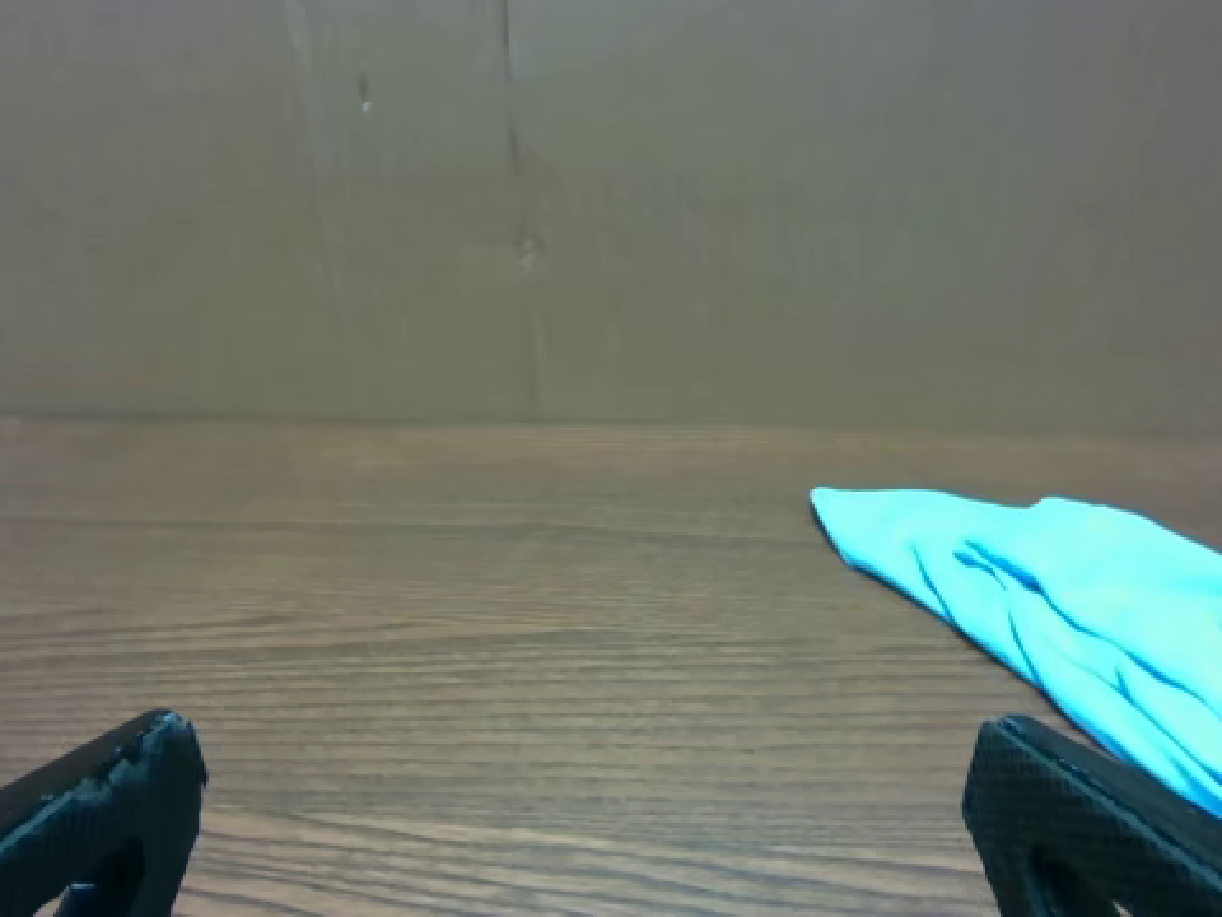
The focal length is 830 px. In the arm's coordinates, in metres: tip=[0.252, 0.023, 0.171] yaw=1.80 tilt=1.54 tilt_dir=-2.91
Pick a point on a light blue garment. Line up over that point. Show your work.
Light blue garment: pixel (1220, 683)
Going straight down, the gripper lands: below the picture
Gap right in the picture ≈ 0.252 m
Gap up in the picture ≈ 0.189 m
Picture right, in the arm's axes = (cos(yaw), sin(yaw)) = (cos(1.80), sin(1.80)) = (-0.227, 0.974)
Picture up, in the arm's axes = (-sin(yaw), cos(yaw)) = (-0.974, -0.227)
Move = gap right · picture right + gap up · picture up = 0.252 · (-0.227, 0.974) + 0.189 · (-0.974, -0.227) = (-0.241, 0.203) m
Target = tip + move = (0.252, 0.023) + (-0.241, 0.203) = (0.011, 0.226) m
Distance to move = √((-0.241)² + 0.203²) = 0.315 m
Lined up already (within 0.02 m)? 0.315 ≥ 0.02, so no
